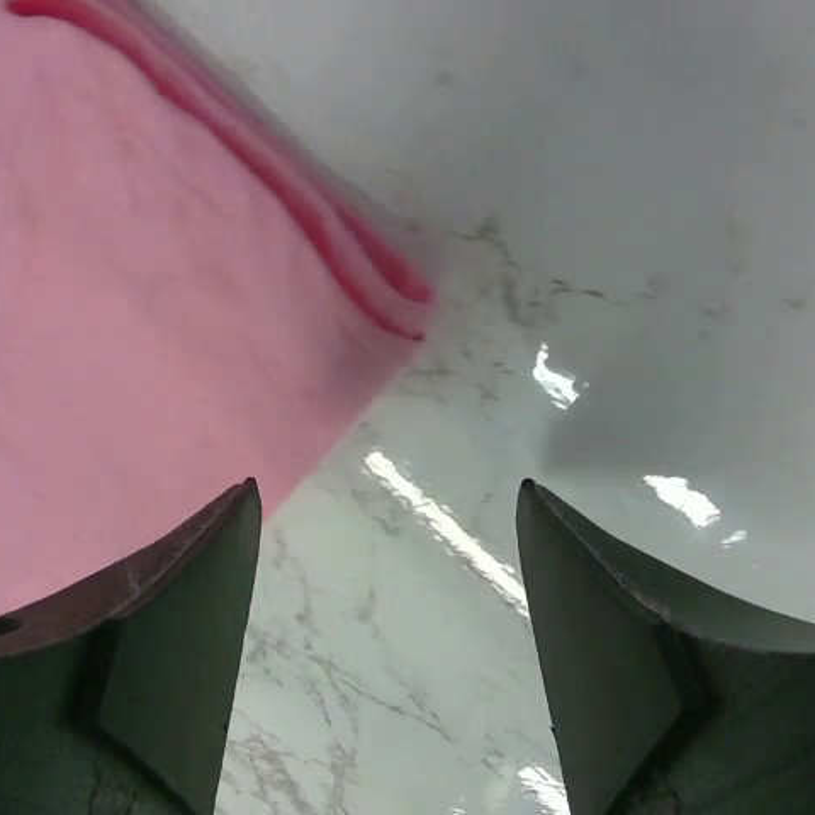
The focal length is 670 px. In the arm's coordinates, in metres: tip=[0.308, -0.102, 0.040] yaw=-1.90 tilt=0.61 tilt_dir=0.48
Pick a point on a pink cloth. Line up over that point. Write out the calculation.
Pink cloth: at (121, 309)
Spot straight below the gripper: (433, 449)
Error right in the picture ~ -0.100 m
Error up in the picture ~ 0.025 m
Picture right, in the arm's axes = (cos(yaw), sin(yaw)) = (cos(-1.90), sin(-1.90)) = (-0.323, -0.946)
Picture up, in the arm's axes = (-sin(yaw), cos(yaw)) = (0.946, -0.323)
Move = error right * picture right + error up * picture up = -0.100 * (-0.323, -0.946) + 0.025 * (0.946, -0.323) = (0.056, 0.087) m
Target = tip + move = (0.308, -0.102) + (0.056, 0.087) = (0.364, -0.015) m
Distance to move = sqrt(0.056**2 + 0.087**2) = 0.103 m
Lined up already (within 0.02 m)? 0.103 >= 0.02, so no
